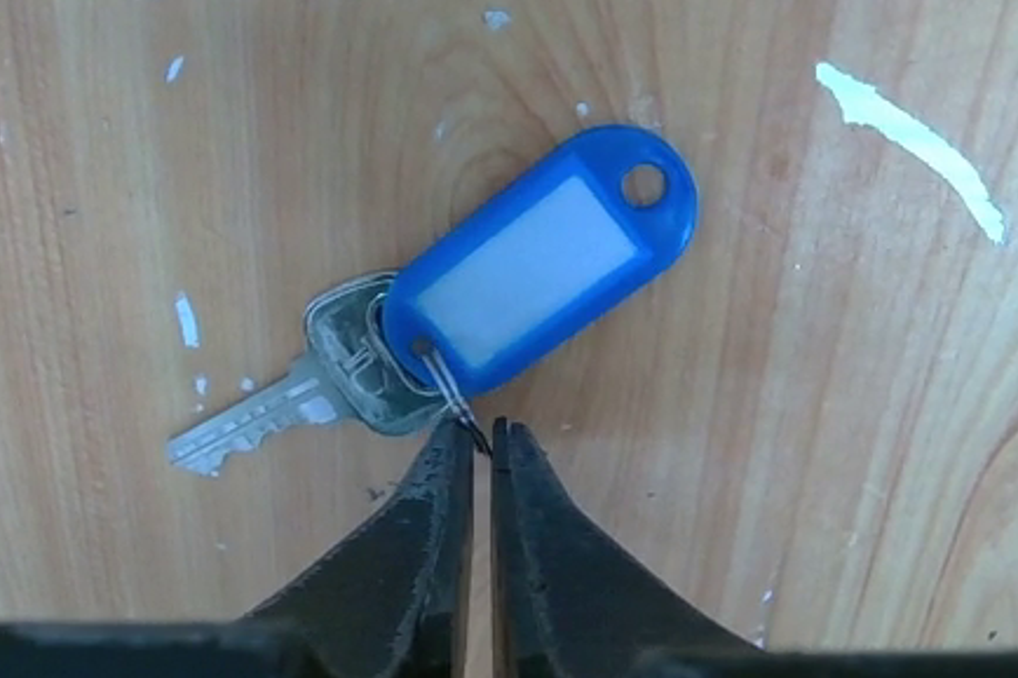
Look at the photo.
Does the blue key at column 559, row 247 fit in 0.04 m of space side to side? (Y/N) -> Y.
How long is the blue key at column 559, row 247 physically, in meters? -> 0.048 m.
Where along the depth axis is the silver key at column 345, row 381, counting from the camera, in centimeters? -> 15.2 cm.
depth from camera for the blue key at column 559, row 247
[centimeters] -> 13.6 cm.
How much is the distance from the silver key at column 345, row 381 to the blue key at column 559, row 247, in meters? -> 0.040 m.
